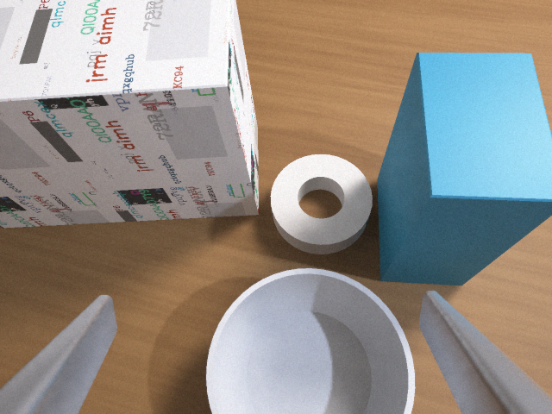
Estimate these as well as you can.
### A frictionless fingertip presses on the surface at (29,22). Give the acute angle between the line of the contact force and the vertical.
Around 0 degrees

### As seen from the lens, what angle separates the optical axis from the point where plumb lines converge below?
Around 26 degrees

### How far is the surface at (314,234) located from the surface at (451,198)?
Around 0.12 m

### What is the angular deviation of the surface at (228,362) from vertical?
Around 17 degrees

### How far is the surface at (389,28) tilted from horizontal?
Around 0 degrees

